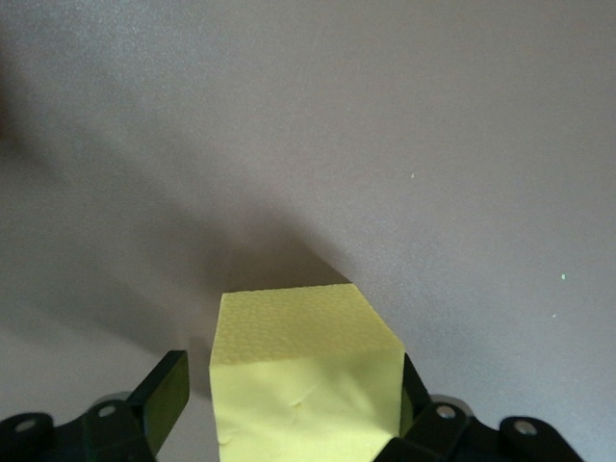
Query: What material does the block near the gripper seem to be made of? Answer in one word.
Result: Foam
Query: i need the depth for the point at x=243, y=283
Result: About 16.6 centimeters
Query: Tell me how far into the scene the point at x=38, y=247 sits, measured from the camera.
Result: About 14.9 centimeters
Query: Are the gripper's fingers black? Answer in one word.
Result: Yes
Query: The point at x=462, y=367 farther than the point at x=14, y=212 by?
Result: About 5.0 centimeters
Query: Tell me if the yellow block located at x=306, y=375 is beyond 20 centimeters from the camera. Return a boolean.
Result: False
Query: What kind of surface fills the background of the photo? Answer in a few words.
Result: A plain grey surface
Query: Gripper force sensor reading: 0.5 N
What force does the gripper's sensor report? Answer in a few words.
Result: 0.5 N
